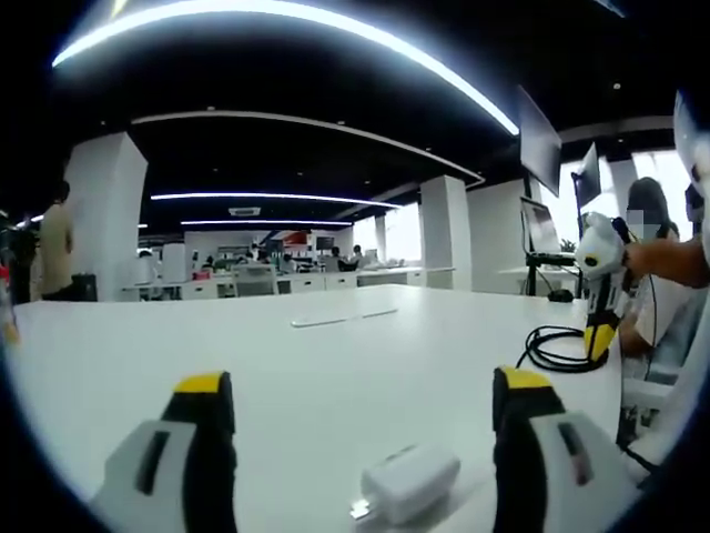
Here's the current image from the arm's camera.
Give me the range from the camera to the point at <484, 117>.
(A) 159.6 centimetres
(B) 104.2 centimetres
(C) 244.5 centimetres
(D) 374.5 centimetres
C
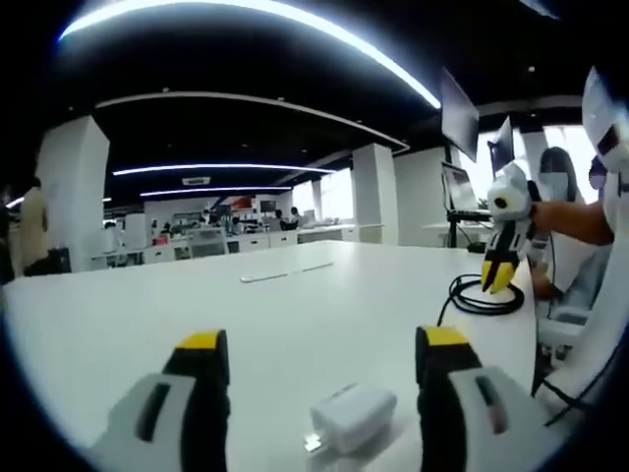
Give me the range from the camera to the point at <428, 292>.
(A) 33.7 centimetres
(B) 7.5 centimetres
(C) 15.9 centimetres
A
